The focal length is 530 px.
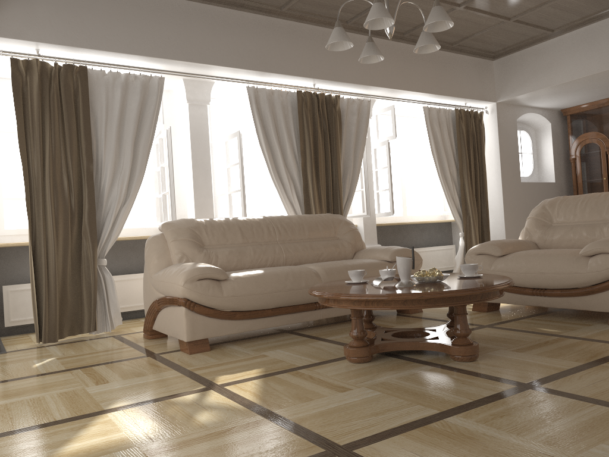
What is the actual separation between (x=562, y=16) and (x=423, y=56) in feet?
4.95

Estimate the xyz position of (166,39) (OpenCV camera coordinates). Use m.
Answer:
(-1.20, -1.63, 4.56)

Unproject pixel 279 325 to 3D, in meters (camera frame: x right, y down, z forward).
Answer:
(-0.17, 0.68, 3.69)

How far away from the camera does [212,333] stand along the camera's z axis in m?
3.41

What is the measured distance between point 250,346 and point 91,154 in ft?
6.92

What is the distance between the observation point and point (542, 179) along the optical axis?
25.5 feet

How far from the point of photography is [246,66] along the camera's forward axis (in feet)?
16.3

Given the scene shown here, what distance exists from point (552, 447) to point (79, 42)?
4193 millimetres

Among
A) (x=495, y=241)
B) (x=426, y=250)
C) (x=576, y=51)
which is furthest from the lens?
(x=426, y=250)

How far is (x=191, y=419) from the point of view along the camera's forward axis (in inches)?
82.4

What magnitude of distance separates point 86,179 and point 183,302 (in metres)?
1.63

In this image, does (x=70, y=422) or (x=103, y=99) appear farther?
(x=103, y=99)

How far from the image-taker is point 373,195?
6.44m

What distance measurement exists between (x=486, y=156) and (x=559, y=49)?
1.56 metres

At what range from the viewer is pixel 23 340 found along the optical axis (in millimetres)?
4304

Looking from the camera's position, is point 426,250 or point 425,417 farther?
point 426,250

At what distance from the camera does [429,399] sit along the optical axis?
2149mm

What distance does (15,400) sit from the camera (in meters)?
2.52

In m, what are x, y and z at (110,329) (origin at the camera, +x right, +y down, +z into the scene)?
(-1.60, 0.83, 4.35)

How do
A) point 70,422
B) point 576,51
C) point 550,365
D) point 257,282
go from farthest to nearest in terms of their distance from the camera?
1. point 576,51
2. point 257,282
3. point 550,365
4. point 70,422

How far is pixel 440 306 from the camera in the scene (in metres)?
2.56

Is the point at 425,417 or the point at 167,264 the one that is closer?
the point at 425,417

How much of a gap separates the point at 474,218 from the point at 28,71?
5.09m
